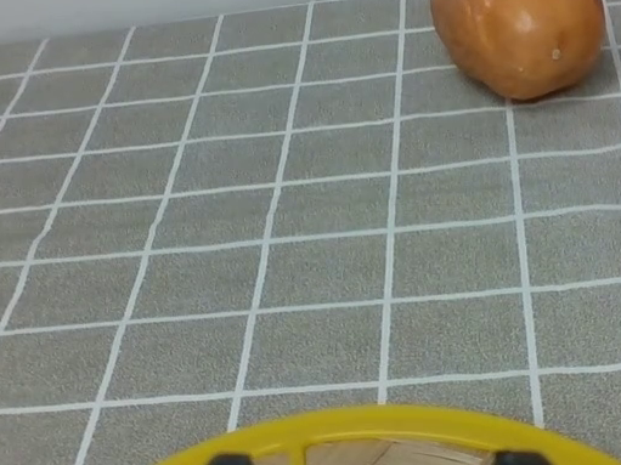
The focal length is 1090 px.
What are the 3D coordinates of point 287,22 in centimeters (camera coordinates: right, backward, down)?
(-1.2, -56.2, -10.7)

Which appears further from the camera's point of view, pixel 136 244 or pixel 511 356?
pixel 136 244

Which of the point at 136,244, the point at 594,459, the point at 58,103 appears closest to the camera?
the point at 594,459

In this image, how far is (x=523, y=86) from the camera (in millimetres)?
440

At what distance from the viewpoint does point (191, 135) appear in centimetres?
49.0

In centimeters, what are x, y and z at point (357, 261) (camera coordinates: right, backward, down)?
(1.7, -39.4, 1.1)

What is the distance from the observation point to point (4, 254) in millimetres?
443

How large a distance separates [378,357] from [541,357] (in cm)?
5.2

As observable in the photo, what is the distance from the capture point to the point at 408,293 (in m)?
0.38

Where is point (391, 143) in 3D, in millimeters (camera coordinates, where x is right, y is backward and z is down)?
(34, -452, -37)

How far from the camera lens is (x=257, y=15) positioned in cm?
57.7

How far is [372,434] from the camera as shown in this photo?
0.954 feet

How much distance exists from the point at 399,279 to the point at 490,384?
62mm

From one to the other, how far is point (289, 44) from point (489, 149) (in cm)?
14.7

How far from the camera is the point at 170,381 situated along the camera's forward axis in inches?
14.26

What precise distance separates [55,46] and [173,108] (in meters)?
0.11

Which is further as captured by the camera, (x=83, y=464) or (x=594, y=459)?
(x=83, y=464)

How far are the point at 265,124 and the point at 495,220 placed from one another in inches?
5.14

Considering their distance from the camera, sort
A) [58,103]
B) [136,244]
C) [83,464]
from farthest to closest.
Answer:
[58,103]
[136,244]
[83,464]

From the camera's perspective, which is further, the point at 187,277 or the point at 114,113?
the point at 114,113

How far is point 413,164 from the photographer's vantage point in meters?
0.44

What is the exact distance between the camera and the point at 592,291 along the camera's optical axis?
14.00 inches

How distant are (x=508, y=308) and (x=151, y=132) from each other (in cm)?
20.8
